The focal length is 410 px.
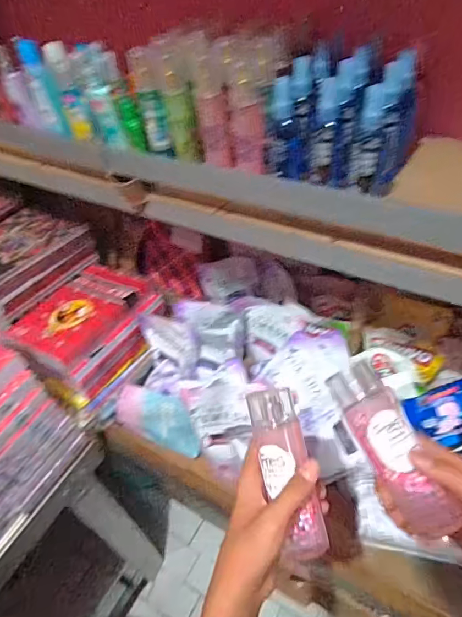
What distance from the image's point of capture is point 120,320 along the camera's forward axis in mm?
822

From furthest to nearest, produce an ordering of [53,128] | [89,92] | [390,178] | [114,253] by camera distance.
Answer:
[114,253], [53,128], [89,92], [390,178]

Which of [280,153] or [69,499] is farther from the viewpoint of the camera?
[69,499]

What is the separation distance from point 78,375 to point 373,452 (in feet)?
1.86

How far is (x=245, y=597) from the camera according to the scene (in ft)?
1.06

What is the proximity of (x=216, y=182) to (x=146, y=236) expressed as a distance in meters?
0.42

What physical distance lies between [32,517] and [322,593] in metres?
0.58

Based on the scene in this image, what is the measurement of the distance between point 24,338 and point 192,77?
53.3 cm

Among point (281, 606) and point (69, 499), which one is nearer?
point (69, 499)

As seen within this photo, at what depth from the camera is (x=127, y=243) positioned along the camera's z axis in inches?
39.89

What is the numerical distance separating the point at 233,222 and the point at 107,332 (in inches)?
15.11

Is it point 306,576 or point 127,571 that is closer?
point 306,576

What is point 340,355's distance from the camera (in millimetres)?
737

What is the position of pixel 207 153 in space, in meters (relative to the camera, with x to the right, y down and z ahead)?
(-0.036, -0.231, 0.609)

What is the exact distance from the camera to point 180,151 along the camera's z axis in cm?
62.3

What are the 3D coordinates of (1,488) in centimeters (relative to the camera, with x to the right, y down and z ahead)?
(-36.8, 28.9, 65.4)

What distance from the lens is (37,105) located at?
720 mm

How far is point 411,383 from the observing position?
668 millimetres

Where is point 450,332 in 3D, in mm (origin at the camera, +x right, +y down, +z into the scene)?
(394, 43, 732)

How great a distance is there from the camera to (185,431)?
2.454ft

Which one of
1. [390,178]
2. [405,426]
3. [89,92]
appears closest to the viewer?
[405,426]

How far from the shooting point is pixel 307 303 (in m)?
0.81

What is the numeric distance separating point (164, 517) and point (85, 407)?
80.9 cm
